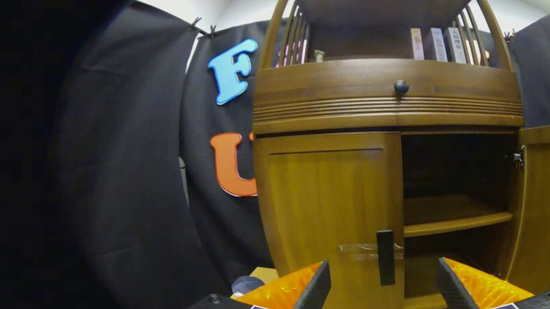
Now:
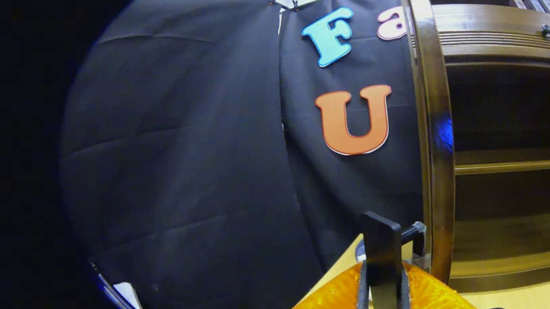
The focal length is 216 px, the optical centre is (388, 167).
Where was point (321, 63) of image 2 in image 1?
[218, 100]
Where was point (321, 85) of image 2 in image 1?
[217, 123]
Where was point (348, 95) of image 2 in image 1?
[238, 137]
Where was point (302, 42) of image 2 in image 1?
[207, 75]
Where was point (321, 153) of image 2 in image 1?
[215, 192]
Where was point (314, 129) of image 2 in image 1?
[208, 169]
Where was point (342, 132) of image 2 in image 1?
[233, 174]
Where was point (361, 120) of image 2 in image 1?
[249, 163]
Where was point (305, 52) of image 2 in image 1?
[207, 86]
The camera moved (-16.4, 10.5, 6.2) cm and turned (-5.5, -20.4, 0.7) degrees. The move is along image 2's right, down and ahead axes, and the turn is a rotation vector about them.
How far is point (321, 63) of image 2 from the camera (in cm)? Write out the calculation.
In image 1: (218, 100)
Lens distortion: too large to triangulate
Depth by eye: about 76.0 cm
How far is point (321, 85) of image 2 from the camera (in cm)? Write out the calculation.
In image 1: (217, 123)
Lens distortion: too large to triangulate
Depth by eye: about 78.0 cm
